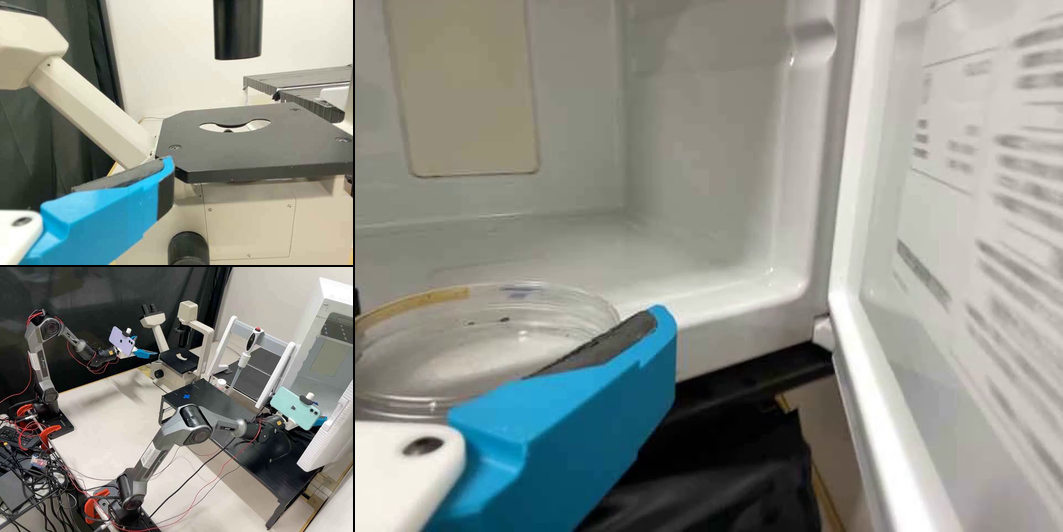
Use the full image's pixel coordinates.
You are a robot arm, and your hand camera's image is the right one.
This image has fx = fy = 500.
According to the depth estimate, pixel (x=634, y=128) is 0.427 meters from the camera.
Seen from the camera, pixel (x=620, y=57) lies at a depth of 0.421 meters.
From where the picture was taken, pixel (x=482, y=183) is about 0.406 meters away.
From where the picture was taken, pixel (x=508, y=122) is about 0.397 meters away.
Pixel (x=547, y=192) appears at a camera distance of 0.432 meters.
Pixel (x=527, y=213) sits 0.429 meters from the camera.
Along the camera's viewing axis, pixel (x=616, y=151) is 0.447 meters out.
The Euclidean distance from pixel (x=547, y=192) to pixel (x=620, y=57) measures 0.130 meters.
